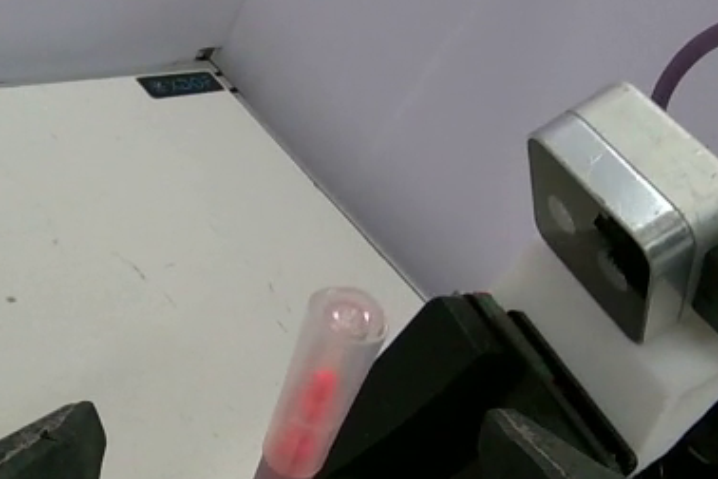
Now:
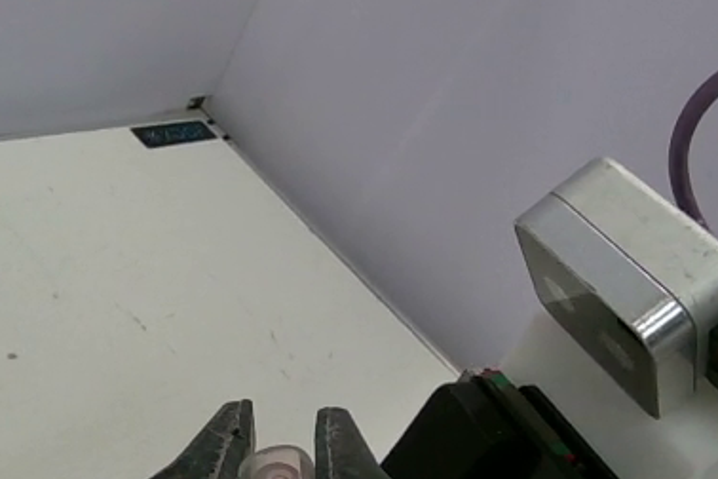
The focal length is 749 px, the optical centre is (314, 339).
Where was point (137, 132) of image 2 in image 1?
[143, 82]
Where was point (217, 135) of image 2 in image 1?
[224, 87]
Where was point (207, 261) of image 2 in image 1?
[209, 212]
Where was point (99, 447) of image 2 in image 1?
[94, 390]
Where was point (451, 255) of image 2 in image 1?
[454, 213]
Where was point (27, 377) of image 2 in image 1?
[25, 320]
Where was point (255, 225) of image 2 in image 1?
[258, 178]
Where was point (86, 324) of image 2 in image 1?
[85, 270]
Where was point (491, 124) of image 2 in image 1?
[497, 80]
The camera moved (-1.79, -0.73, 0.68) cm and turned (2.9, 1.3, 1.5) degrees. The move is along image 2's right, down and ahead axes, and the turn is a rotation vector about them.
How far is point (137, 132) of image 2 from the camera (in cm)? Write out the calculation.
In image 1: (143, 82)
Lens distortion: small
Corrected for the turn = (143, 82) rotated by (-2.9, -1.3, -1.5) degrees = (122, 127)
Shift in x = 122 - 137 = -15 px
Pixels from centre = 122 - 314 = -192 px
Depth = (focal length · move right - pixels from centre · move ahead) / shift = (749 · (-1.79) - (-192) · 0.68) / (-15) = (-1340.71 - (-130.56)) / (-15) = -1210.15 / (-15) = 80.7 cm
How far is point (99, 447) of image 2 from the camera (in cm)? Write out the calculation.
In image 1: (94, 390)
Lens distortion: small
Corrected for the turn = (94, 390) rotated by (-2.9, -1.3, -1.5) degrees = (76, 435)
Shift in x = 76 - 99 = -23 px
Pixels from centre = 76 - 314 = -238 px
Depth = (focal length · move right - pixels from centre · move ahead) / shift = (749 · (-1.79) - (-238) · 0.68) / (-23) = (-1340.71 - (-161.84)) / (-23) = -1178.87 / (-23) = 51.3 cm
